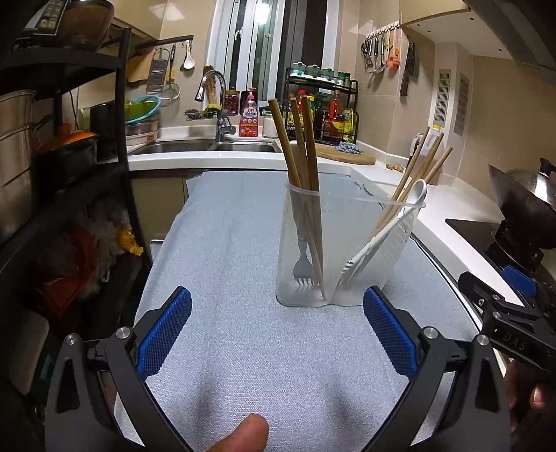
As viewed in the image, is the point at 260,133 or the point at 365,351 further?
the point at 260,133

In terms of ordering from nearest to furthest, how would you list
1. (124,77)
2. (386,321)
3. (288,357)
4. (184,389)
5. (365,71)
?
1. (386,321)
2. (184,389)
3. (288,357)
4. (124,77)
5. (365,71)

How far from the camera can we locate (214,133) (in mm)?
1109

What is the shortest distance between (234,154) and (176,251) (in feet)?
1.597

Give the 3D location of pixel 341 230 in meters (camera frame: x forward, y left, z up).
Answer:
(0.206, -0.063, -0.004)

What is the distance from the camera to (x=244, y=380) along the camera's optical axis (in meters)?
0.166

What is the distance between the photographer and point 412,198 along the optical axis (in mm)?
199

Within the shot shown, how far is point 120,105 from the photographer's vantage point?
475 mm

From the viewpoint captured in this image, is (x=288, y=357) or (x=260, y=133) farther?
(x=260, y=133)

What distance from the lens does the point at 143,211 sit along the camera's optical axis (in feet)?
2.354

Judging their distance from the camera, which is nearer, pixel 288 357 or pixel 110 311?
pixel 288 357

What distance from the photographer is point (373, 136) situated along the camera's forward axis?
2.987 feet

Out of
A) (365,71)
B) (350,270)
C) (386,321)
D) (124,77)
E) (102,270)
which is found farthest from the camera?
(365,71)

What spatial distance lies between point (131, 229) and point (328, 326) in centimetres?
80.5

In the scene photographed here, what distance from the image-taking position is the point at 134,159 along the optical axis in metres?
0.632

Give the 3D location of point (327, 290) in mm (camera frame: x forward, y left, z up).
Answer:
(252, -61, -80)

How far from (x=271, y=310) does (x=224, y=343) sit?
0.236ft

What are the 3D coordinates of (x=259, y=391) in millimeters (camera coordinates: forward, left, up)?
(157, 18, -155)

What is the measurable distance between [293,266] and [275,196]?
321 mm

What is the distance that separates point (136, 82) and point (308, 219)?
139.9cm

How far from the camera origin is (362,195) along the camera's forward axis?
0.589m

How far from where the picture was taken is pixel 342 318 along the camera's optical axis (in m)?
0.242

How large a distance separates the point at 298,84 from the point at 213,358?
47.24 inches
